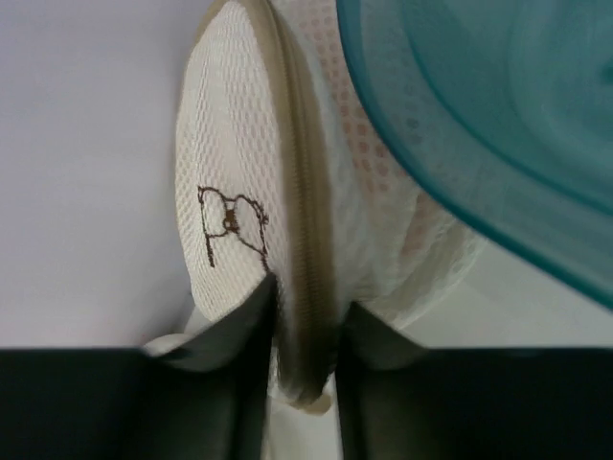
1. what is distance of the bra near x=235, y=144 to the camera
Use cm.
14.0 cm
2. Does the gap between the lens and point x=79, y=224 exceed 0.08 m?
yes
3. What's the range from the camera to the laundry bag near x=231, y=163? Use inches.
5.7 in
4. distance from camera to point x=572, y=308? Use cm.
13.1 cm
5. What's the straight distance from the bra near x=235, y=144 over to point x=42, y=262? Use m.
0.130 m
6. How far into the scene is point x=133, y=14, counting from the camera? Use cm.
15.9 cm
